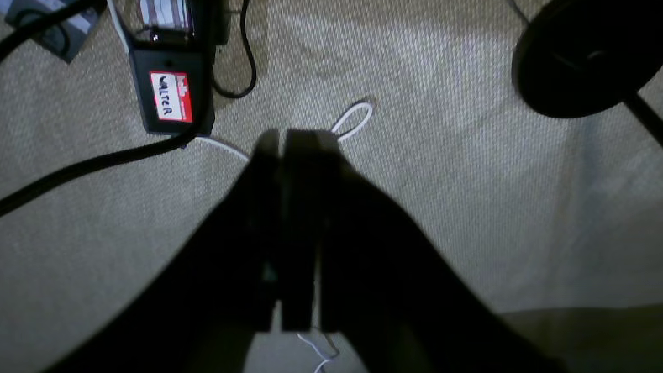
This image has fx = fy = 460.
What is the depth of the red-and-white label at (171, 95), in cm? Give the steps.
Physical size ≈ 5.7 cm
Endpoints: (167, 72), (176, 121)
Size in the image = √((176 - 167)² + (121 - 72)²) = 50 px
Depth = focal length × physical size / size in the image = 460 × 5.7 / 50 = 52.4 cm
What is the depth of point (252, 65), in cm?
52.8
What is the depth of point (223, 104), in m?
0.566
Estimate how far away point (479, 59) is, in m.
0.525
